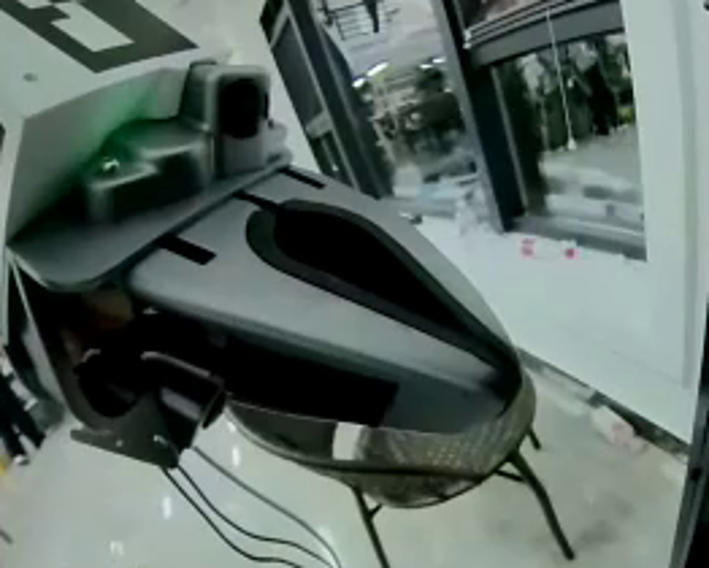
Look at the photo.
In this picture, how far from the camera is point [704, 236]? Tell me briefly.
Its depth is about 20.1 inches.
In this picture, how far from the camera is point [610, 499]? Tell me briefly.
Its depth is about 29.1 inches.
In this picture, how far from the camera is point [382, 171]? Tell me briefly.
Its depth is about 111.5 inches.
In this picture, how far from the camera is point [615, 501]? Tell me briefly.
Its depth is about 28.6 inches.
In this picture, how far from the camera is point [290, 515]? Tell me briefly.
Its depth is about 48.6 inches.
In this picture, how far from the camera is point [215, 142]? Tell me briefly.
Its depth is about 5.2 inches.
